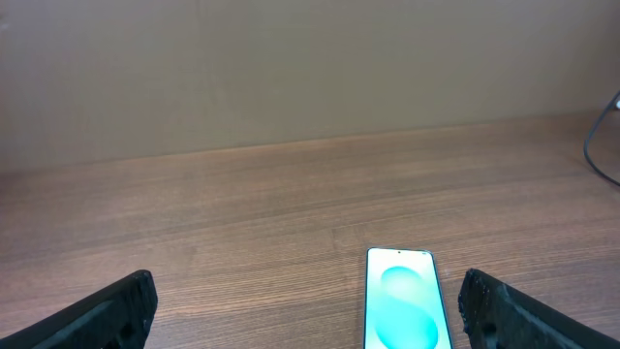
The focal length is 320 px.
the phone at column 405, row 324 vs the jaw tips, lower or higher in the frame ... Lower
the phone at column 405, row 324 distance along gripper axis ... 112 mm
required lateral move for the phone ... Right
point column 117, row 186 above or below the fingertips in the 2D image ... Above
